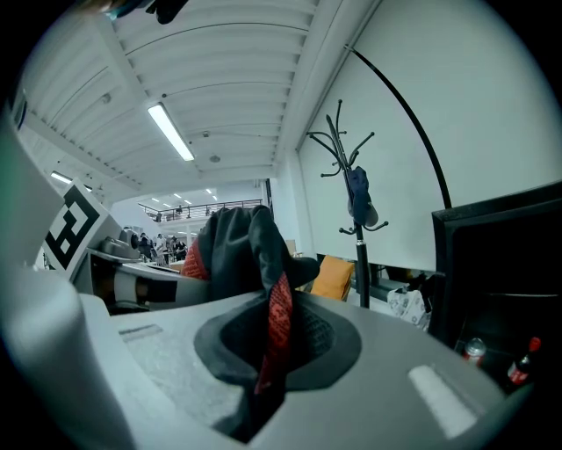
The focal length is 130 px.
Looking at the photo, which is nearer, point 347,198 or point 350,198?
point 350,198

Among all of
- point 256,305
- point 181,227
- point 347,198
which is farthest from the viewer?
point 181,227

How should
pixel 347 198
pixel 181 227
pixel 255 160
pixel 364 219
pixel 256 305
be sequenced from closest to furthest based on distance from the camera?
pixel 256 305
pixel 364 219
pixel 347 198
pixel 255 160
pixel 181 227

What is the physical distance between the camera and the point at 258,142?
7.826 feet

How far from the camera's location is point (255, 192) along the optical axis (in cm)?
537.8

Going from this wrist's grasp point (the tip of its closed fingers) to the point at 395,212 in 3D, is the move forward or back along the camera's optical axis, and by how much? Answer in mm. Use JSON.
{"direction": "forward", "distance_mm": 586}

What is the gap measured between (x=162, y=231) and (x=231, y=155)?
492.9cm

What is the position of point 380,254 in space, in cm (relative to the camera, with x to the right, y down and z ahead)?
(72.2, 22.4, 82.8)

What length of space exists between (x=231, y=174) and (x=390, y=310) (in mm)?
3729

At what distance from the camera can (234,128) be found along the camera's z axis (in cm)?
189.1

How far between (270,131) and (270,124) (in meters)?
0.176

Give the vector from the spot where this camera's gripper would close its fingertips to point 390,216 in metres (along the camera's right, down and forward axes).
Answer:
(0.724, -0.101, 0.628)

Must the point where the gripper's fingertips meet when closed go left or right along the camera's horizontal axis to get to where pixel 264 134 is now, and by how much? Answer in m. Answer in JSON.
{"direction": "left", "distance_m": 0.315}

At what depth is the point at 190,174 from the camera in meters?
2.831

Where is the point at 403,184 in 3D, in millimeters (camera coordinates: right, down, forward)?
(725, -238, 609)

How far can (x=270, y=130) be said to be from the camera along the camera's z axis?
2.098 meters

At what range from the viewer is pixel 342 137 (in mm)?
1082

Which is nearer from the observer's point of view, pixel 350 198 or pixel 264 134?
pixel 350 198

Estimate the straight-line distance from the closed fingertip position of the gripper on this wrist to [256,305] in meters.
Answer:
0.031

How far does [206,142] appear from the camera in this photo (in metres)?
2.040

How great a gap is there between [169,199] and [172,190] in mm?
2463

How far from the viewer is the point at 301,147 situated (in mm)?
2079

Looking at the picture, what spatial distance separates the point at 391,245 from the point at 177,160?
3.623 m

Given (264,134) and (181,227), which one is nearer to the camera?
(264,134)

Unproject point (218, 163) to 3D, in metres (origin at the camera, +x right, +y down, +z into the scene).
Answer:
(-1.509, -1.420, 2.802)

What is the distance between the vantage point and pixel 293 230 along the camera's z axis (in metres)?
2.411

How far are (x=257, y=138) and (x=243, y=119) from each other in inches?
20.57
